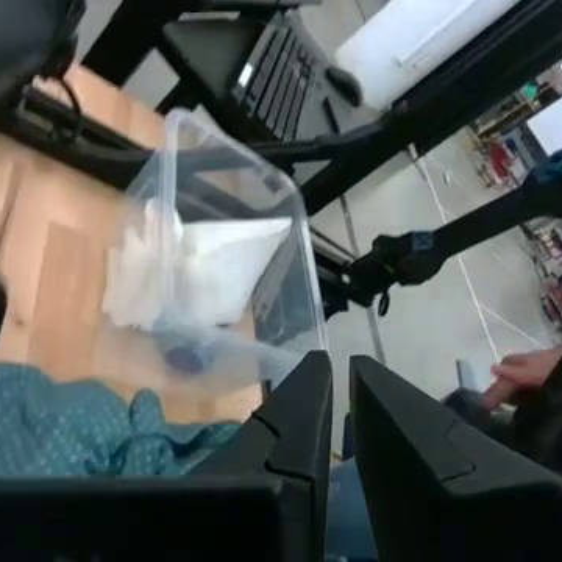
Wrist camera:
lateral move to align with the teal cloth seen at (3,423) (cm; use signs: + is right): -20.4
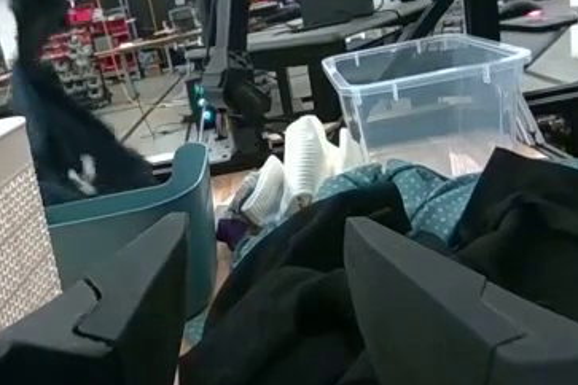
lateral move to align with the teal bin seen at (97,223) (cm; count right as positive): -10.6
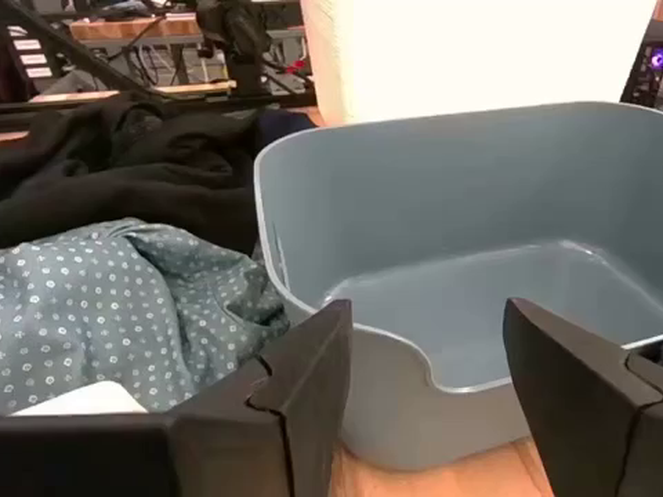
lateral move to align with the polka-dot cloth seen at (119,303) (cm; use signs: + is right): -16.2
